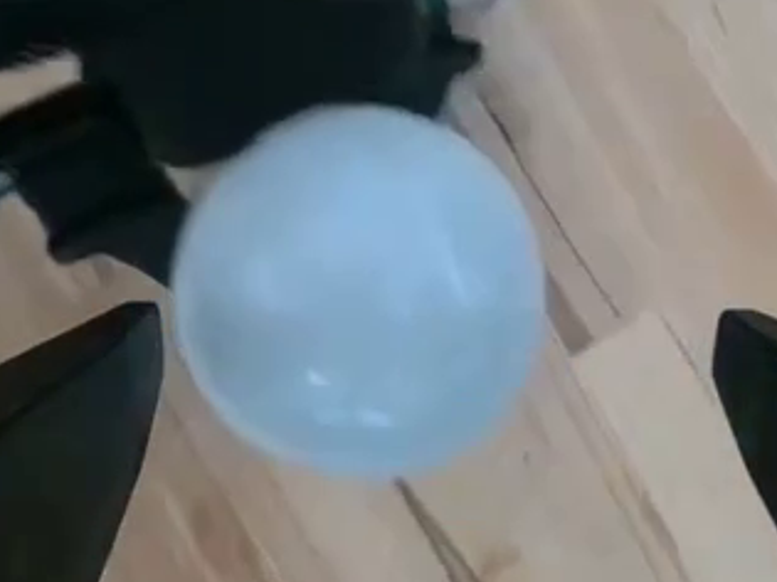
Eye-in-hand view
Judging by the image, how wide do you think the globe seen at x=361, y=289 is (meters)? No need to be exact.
0.06 m
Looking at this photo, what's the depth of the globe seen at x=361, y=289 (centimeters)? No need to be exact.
12 cm
